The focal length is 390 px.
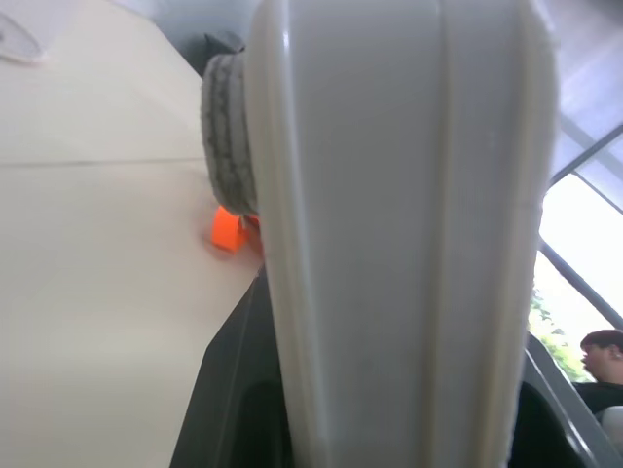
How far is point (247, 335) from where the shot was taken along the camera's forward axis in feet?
0.212

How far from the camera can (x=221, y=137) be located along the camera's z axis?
6.0 centimetres

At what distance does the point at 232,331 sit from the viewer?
0.067m

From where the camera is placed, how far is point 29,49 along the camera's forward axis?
14.66 inches

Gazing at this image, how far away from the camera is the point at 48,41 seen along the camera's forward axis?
0.399 meters

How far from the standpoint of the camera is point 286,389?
2.30 inches

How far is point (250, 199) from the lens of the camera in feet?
0.204

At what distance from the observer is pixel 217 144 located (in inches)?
2.37

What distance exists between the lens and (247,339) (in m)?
0.064
